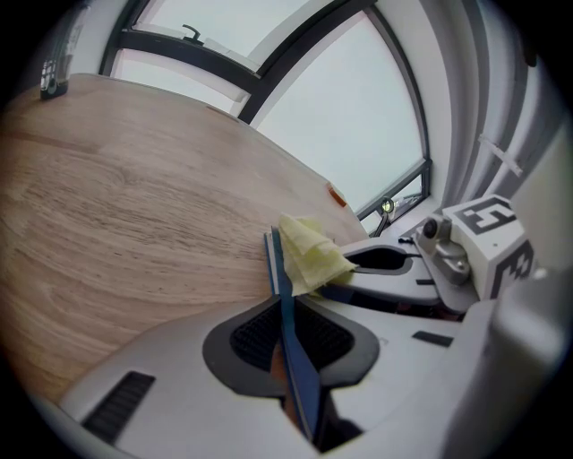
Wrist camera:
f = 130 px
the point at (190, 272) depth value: 8.6 cm
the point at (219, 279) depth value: 9.8 cm
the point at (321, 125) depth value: 76.6 cm
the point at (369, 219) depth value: 172.4 cm
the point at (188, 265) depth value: 8.8 cm
